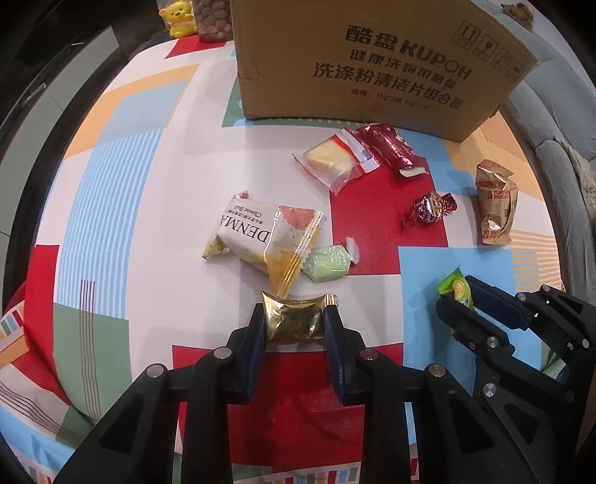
**Looking at this photo, is point 400,343 or the gold packet at 294,319 farther from where the picture was taken?**
point 400,343

**what is distance of the tabletop at 186,156 to the camera
I need it in inches. Number only.**
6.2

**In this picture, how far from the camera is point 388,118? I need it in inches. Number only.**
6.6

**how far away is point 154,105 from the camera in this shot
I need it in inches. Number only.**
6.9

**What's the camera's distance to point 265,124? I need it in inches. Number only.**
6.7

